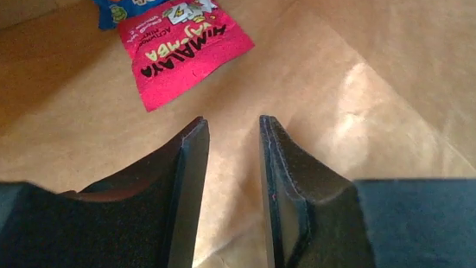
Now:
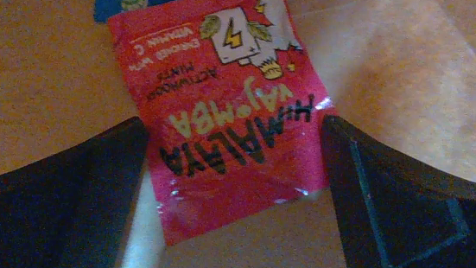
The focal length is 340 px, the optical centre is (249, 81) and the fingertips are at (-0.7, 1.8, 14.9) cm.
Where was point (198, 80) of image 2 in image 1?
[161, 35]
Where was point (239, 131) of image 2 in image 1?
[182, 49]
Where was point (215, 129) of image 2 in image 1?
[169, 52]
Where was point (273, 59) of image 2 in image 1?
[200, 14]
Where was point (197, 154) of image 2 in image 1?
[159, 65]
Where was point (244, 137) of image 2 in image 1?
[184, 49]
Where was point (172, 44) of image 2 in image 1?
[147, 24]
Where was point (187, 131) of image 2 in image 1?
[155, 58]
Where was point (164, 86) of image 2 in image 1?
[143, 42]
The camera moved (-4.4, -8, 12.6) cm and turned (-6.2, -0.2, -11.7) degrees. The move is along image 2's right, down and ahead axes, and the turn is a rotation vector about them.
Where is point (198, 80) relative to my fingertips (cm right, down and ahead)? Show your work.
In image 1: (161, 35)
Lens distortion: small
Corrected for the turn = (161, 35) rotated by (6.2, 0.2, 11.7) degrees = (175, -20)
Disparity in y = -20 - 80 = -100 px
Pixels from centre = -20 - 81 = -101 px
Depth = (focal length * move down - pixels from centre * move ahead) / disparity = (340 * (-8) - (-101) * 12.6) / (-100) = (-2720 - (-1272.6)) / (-100) = -1447.4 / (-100) = 14.5 cm
Right of the camera = (x - centre x) * depth / focal length = (198 - 249) * 14.5 / 340 = -2.2 cm
Down from the camera = (y - centre y) * depth / focal length = (80 - 81) * 14.5 / 340 = 0.0 cm
From the fingertips = (right, down, depth) - fingertips = (-2.2, 0.0, 14.5) - (-0.7, 1.8, 14.9) = (-1.5, -1.8, -0.4) cm
If I closed now, would that point be between the fingertips? maybe
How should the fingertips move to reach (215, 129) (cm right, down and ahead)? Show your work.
In image 1: (169, 52)
Lens distortion: small
Corrected for the turn = (169, 52) rotated by (6.2, 0.2, 11.7) degrees = (180, -1)
Disparity in y = -1 - 129 = -130 px
Pixels from centre = -1 - 81 = -82 px
Depth = (focal length * move down - pixels from centre * move ahead) / disparity = (340 * (-8) - (-82) * 12.6) / (-130) = (-2720 - (-1033.2)) / (-130) = -1686.8 / (-130) = 13.0 cm
Right of the camera = (x - centre x) * depth / focal length = (215 - 249) * 13.0 / 340 = -1.3 cm
Down from the camera = (y - centre y) * depth / focal length = (129 - 81) * 13.0 / 340 = 1.8 cm
From the fingertips = (right, down, depth) - fingertips = (-1.3, 1.8, 13.0) - (-0.7, 1.8, 14.9) = (-0.6, 0.0, -1.9) cm
If I closed now, would that point be between the fingertips? maybe
